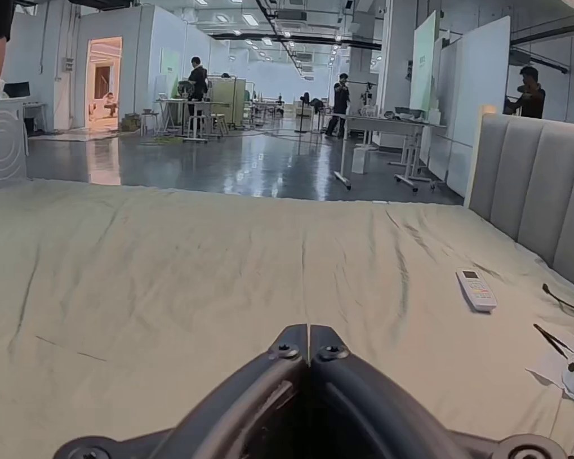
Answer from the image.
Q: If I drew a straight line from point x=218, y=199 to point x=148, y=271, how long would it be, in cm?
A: 49 cm.
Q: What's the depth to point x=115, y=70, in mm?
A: 6184 mm.
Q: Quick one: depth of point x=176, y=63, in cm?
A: 654 cm.
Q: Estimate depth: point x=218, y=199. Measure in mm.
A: 1021 mm.
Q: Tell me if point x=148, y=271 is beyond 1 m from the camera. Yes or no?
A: No.
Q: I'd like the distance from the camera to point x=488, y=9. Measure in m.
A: 5.07 m.
